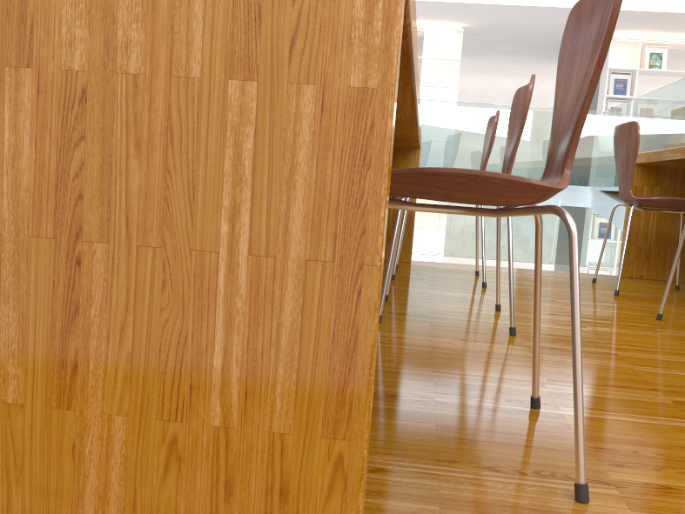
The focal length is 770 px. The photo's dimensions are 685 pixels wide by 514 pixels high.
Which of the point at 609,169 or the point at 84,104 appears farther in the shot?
the point at 609,169

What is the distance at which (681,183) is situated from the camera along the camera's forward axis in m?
3.76

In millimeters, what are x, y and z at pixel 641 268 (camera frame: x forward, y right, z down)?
(3813, 1467, 56)

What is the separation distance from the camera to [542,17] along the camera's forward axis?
8711 mm

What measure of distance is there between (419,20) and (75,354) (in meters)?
9.18

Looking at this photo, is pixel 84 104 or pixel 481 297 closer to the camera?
pixel 84 104

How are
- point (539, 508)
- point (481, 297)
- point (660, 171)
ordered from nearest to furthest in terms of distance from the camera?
point (539, 508) < point (481, 297) < point (660, 171)

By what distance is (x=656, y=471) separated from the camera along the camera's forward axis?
110cm

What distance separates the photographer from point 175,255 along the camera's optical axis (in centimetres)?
65

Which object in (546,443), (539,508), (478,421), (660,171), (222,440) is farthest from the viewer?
(660,171)

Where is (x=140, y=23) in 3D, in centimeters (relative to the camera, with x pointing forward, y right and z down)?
(64, -17, -19)

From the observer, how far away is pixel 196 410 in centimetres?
66

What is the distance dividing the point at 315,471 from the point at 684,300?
2.81m

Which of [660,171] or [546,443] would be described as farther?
[660,171]

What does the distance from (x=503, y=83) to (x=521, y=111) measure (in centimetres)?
1178

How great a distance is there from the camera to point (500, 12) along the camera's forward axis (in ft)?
28.2

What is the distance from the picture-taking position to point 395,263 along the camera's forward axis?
3.06 metres

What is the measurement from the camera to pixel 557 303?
2726mm

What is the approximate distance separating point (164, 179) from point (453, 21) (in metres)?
9.11

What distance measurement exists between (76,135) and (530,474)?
0.74 meters

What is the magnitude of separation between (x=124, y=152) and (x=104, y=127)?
0.03 metres

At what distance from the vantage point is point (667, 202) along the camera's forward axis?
306 centimetres

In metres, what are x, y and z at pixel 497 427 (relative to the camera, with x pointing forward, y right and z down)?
(1.25, 0.25, 0.28)
